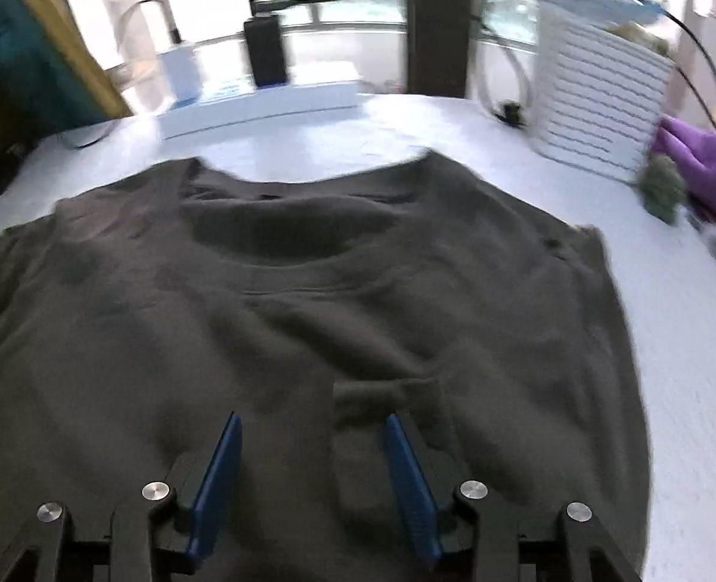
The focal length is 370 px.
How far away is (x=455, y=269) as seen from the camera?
16.6 centimetres

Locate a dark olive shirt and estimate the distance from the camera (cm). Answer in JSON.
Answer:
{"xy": [293, 289], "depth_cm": 16.3}

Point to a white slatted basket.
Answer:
(597, 104)

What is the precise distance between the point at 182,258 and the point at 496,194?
0.176 m

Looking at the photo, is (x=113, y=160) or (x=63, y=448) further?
(x=113, y=160)

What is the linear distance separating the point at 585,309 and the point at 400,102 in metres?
0.251

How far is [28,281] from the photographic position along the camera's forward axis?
0.175m

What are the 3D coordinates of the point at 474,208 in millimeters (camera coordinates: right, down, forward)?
(62, -44, 185)

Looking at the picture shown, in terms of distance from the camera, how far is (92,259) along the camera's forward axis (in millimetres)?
183

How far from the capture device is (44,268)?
0.594 ft

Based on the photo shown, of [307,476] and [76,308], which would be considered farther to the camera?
[76,308]

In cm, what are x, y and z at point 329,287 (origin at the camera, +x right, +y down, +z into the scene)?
(-1.2, -0.1, 16.2)

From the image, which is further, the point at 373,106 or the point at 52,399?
the point at 373,106

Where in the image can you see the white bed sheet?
(687, 349)

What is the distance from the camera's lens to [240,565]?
0.304 feet

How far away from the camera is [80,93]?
0.995ft

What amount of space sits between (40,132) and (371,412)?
575 millimetres

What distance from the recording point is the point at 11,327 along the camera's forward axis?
0.155m

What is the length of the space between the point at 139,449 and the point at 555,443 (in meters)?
0.158

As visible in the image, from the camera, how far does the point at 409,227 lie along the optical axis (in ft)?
0.592
